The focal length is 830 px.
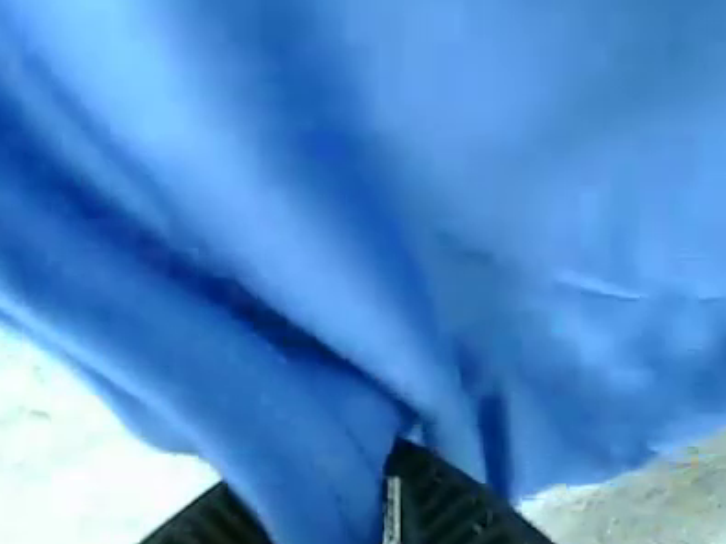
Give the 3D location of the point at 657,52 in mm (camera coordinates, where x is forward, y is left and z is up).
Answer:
(125, -44, 33)

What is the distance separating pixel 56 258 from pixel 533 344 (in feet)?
0.283

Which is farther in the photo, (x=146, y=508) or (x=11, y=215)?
(x=146, y=508)

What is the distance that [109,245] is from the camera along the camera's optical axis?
5.06 inches

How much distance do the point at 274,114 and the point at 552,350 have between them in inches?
2.84

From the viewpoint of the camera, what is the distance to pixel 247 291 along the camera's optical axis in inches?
5.27

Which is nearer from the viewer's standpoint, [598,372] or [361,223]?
[361,223]

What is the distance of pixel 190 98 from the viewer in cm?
11.7

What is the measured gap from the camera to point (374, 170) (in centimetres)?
13.3

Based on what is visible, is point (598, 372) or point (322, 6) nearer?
point (322, 6)

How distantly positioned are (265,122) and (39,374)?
78 mm

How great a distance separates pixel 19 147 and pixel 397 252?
5.9 cm

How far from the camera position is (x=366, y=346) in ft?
0.455

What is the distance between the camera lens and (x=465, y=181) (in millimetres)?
136

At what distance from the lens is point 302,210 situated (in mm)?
129

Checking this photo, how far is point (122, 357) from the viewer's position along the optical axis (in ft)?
0.412

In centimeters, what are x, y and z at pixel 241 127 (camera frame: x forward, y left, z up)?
(12.1, 1.7, 2.1)

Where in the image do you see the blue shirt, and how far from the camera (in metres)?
[423, 142], 0.131 metres
